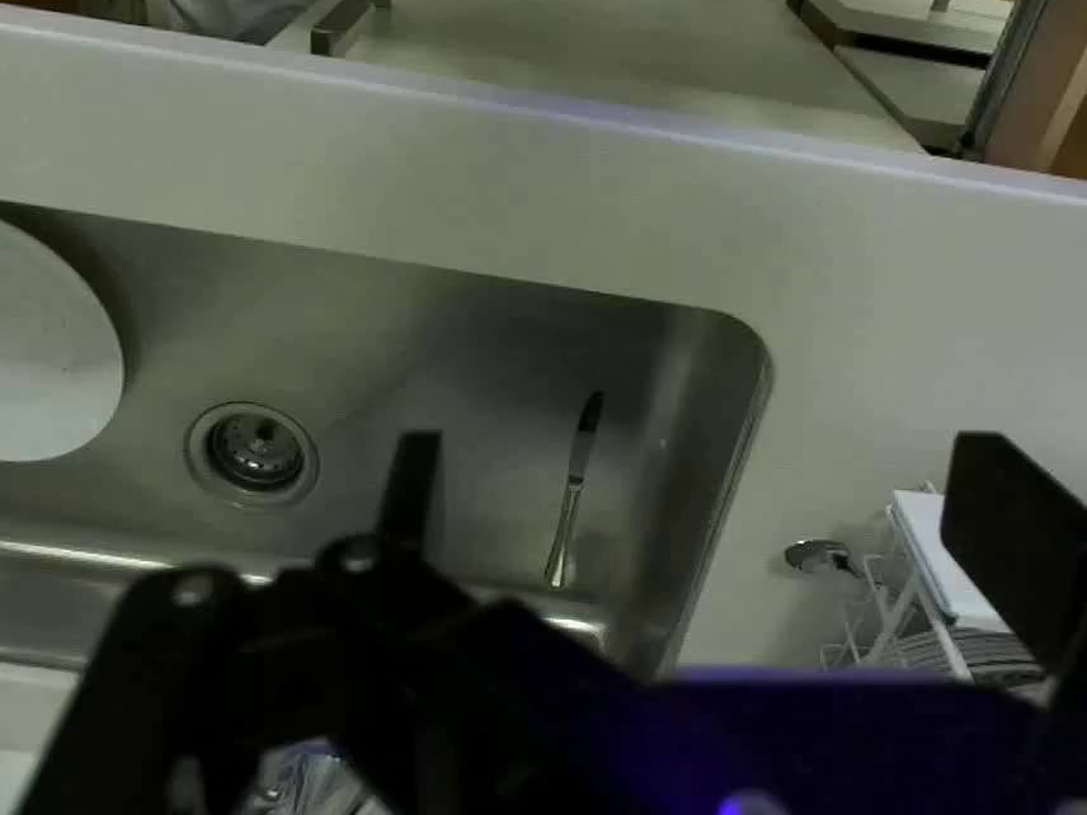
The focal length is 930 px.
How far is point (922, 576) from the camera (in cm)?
55.9
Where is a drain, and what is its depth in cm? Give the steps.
Position in the image: (250, 451)
Edges: (187, 454), (315, 454)
Size in the image = 315 - 187 = 128 px
Physical size: about 11.2 cm
Distance = focal length * physical size / size in the image = 930 * 11.2 / 128 = 81.4 cm
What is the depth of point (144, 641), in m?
0.099
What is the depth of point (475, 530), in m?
0.842
